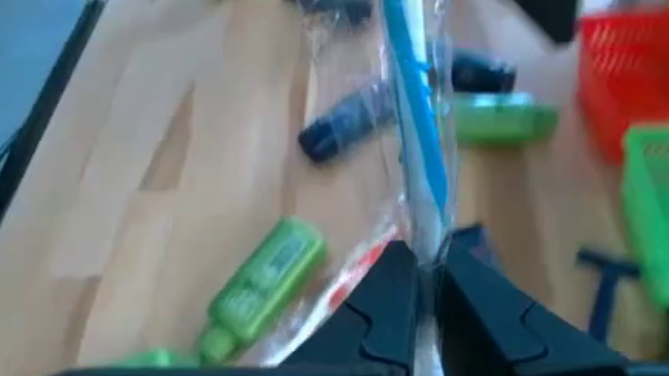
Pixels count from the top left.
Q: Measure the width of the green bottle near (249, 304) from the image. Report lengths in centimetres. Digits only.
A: 3.6
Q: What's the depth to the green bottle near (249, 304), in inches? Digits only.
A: 11.8
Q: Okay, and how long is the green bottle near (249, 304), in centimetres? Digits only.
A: 10.1
